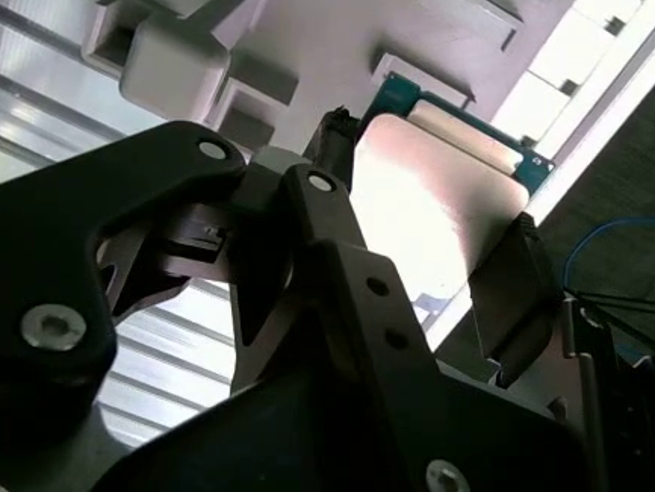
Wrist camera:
What's the distance between the spot at <298, 183> and the spot at <58, 8>?
A: 28.6 cm B: 19.6 cm
Answer:
A: 28.6 cm
Find the depth of the spot at <58, 8>.
A: 60.0 cm B: 33.1 cm
Answer:
B: 33.1 cm
what depth is the spot at <11, 317> at
A: 6.7 cm B: 2.0 cm C: 1.1 cm D: 3.6 cm
Answer:
A: 6.7 cm
